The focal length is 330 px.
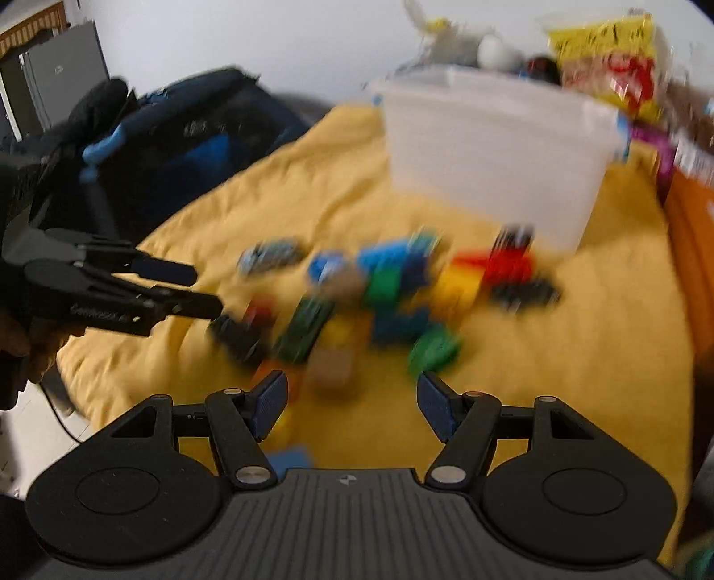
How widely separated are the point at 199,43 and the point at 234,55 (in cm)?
22.0

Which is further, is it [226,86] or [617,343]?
[226,86]

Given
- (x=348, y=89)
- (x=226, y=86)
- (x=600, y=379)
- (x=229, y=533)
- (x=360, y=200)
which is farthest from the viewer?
(x=348, y=89)

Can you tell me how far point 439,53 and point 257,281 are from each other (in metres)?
0.616

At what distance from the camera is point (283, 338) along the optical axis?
0.832 ft

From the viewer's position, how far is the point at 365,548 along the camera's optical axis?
0.130ft

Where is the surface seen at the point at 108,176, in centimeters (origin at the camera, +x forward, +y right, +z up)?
(41.7, -41.2, 20.7)

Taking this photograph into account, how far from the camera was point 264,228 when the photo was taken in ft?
1.219

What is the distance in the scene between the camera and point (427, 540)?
40 millimetres

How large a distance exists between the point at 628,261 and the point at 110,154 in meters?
0.745

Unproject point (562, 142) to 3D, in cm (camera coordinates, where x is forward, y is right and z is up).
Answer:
(21.6, 17.4, 13.2)

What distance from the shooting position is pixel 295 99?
1.000 metres

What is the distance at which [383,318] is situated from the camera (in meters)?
0.247

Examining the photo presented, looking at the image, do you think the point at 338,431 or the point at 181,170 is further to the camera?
the point at 181,170

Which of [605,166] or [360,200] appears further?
[360,200]

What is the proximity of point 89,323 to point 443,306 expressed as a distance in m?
0.246

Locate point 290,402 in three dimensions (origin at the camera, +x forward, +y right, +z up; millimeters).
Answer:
(224, -45, -72)

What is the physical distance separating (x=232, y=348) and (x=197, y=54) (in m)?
1.390

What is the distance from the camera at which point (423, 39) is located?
1.683 ft

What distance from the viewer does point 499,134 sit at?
0.837 feet

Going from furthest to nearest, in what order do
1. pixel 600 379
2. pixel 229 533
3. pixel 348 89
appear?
pixel 348 89
pixel 600 379
pixel 229 533

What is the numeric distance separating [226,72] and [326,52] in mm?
351

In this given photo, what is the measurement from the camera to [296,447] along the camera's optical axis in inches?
7.62
